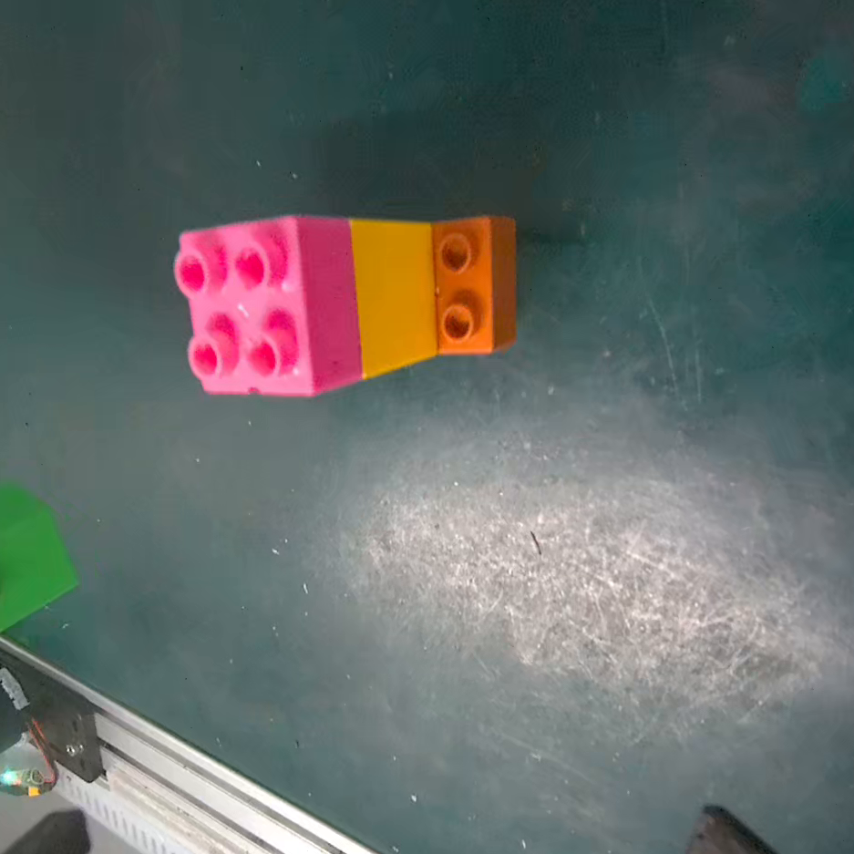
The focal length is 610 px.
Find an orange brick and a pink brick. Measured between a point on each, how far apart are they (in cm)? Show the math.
Orange brick: pixel (469, 243), depth ≈ 15.5 cm
Pink brick: pixel (262, 277), depth ≈ 12.5 cm
Difference in the image plane ≈ 5.1 cm
Depth difference = 15.5 - 12.5 = 3.0 cm
Straight-line distance = sqrt(difference in the image plane^2 + depth difference^2) = sqrt(5.1^2 + 3.0^2) = 5.9 cm
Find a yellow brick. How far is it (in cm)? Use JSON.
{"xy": [390, 247], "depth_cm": 14.7}
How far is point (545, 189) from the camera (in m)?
0.198
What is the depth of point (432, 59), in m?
0.206
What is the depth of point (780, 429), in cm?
18.3
